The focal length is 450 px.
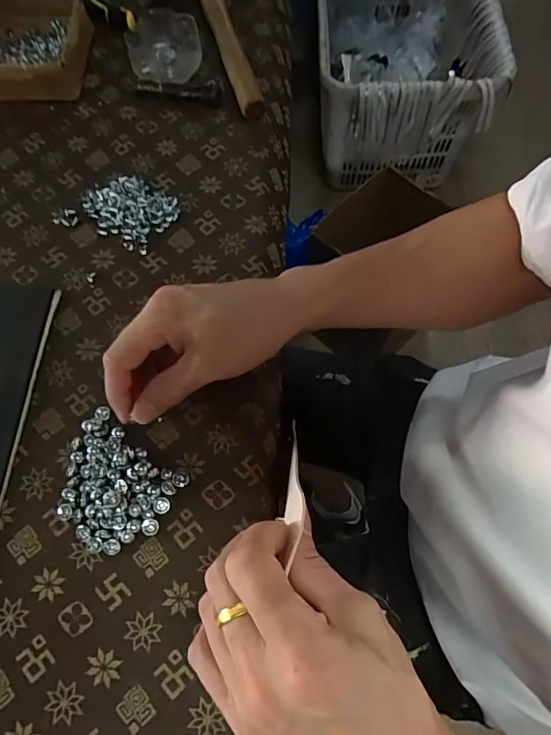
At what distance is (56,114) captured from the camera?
1.642 feet

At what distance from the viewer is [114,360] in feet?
0.959

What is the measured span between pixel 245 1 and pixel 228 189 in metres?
0.279

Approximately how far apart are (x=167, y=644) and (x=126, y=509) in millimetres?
96

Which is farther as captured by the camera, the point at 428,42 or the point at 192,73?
the point at 428,42

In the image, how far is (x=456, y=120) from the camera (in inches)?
49.73

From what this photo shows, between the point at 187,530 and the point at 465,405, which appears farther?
the point at 465,405

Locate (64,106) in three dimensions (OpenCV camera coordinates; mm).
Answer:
(-221, -266, 505)

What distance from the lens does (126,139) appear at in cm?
48.6

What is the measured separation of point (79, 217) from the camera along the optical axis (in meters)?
0.445

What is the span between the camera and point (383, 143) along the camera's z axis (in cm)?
124.7

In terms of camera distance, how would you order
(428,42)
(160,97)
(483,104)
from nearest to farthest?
(160,97) → (483,104) → (428,42)

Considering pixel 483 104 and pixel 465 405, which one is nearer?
pixel 465 405

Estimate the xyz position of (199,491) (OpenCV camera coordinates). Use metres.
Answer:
(-0.057, 0.095, 0.328)

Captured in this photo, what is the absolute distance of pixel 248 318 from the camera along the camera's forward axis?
11.48 inches

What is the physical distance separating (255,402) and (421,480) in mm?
143

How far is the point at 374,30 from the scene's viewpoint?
1.562m

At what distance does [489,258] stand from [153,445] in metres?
0.282

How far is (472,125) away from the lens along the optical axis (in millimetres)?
1269

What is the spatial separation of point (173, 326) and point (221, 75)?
36.3 cm

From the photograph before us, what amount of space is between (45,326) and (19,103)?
10.61 inches

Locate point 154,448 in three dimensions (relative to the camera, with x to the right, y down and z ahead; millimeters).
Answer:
(-94, 65, 345)

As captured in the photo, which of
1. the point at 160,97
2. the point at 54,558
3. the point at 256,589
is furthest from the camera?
the point at 160,97
